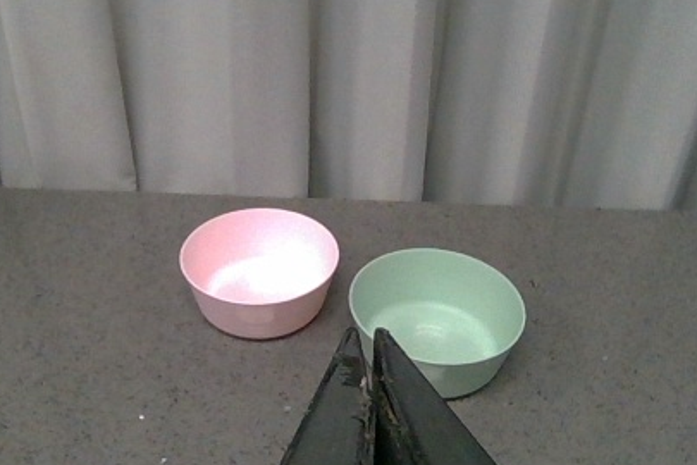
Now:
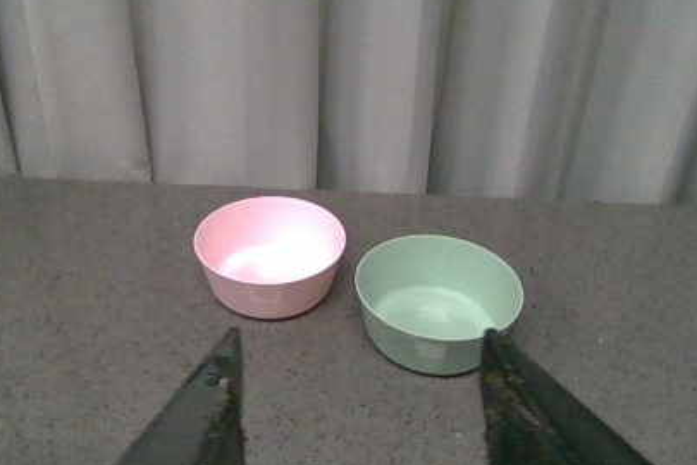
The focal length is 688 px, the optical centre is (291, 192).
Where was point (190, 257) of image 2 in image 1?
[176, 273]
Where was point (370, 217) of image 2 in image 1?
[364, 227]
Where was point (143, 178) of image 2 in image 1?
[128, 187]
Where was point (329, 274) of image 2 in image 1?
[322, 291]
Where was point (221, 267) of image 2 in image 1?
[208, 285]
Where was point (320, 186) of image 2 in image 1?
[312, 194]
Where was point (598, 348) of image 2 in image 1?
[603, 367]
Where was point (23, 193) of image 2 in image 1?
[3, 205]
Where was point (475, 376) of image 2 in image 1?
[476, 399]
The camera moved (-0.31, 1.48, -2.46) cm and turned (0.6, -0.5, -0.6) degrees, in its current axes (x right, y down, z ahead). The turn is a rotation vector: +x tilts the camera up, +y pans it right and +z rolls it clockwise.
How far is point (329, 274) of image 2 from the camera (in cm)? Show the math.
Same point in image 1: (322, 291)
Lens distortion: small
Corrected for the turn = (322, 291) rotated by (-0.6, 0.5, 0.6) degrees = (327, 299)
Disparity in y = 299 - 274 = 25 px
Pixels from centre = 299 - 192 = 107 px
Depth = (focal length * move down - pixels from centre * move ahead) / disparity = (688 * 1.48 - 107 * (-2.46)) / 25 = (1018.24 - (-263.22)) / 25 = 1281.46 / 25 = 51.3 cm
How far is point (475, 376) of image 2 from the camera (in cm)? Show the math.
Same point in image 1: (476, 399)
Lens distortion: small
Corrected for the turn = (476, 399) rotated by (-0.6, 0.5, 0.6) degrees = (481, 409)
Disparity in y = 409 - 376 = 33 px
Pixels from centre = 409 - 192 = 217 px
Depth = (focal length * move down - pixels from centre * move ahead) / disparity = (688 * 1.48 - 217 * (-2.46)) / 33 = (1018.24 - (-533.82)) / 33 = 1552.06 / 33 = 47.0 cm
